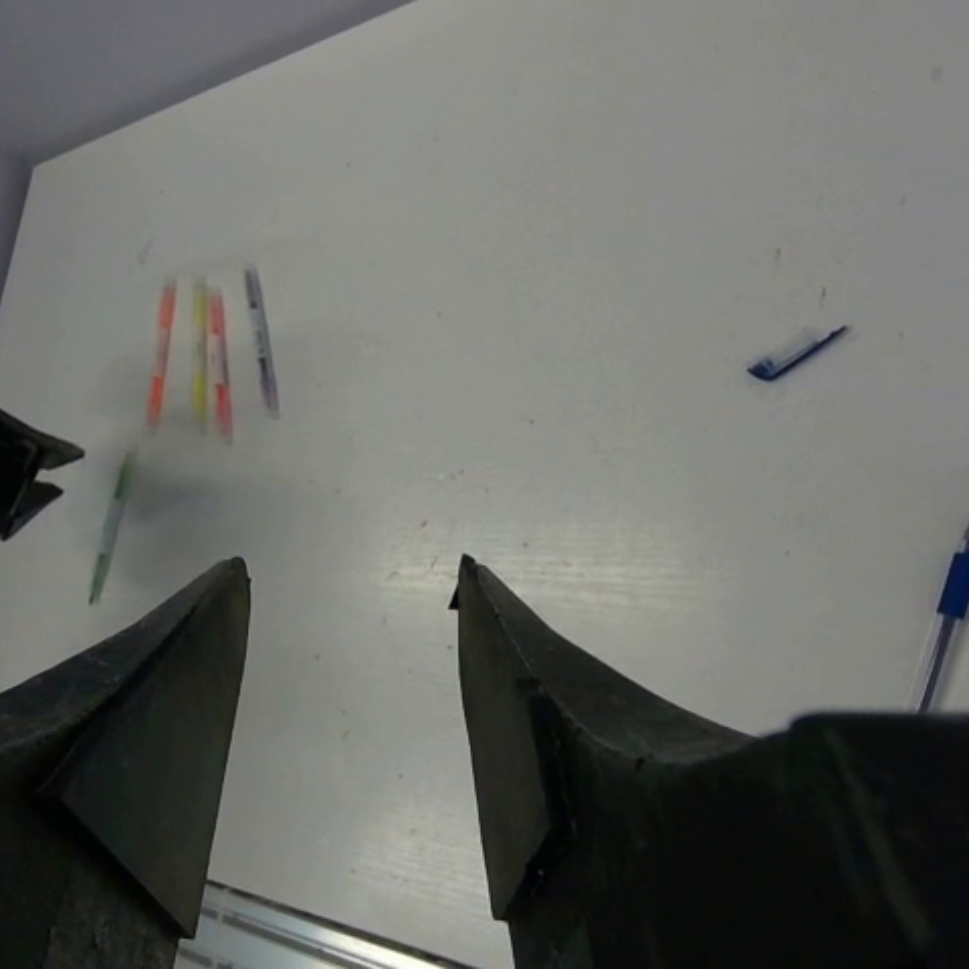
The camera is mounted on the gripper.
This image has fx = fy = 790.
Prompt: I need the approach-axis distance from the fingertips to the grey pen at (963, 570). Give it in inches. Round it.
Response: 5 inches in the pointing direction.

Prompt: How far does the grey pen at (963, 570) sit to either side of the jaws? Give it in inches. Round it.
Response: Best guess: 11 inches to the right.

